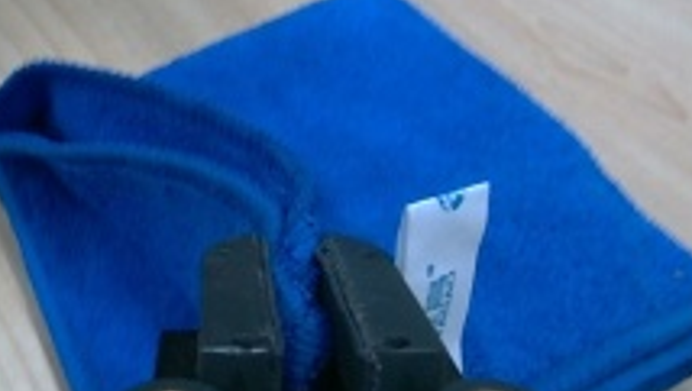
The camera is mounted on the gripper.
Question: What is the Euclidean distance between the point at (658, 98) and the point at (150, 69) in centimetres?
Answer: 17.1cm

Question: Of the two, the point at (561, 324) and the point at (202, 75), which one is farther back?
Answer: The point at (202, 75)

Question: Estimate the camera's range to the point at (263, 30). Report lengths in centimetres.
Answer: 22.4cm

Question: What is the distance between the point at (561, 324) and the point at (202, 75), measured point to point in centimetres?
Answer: 12.1cm

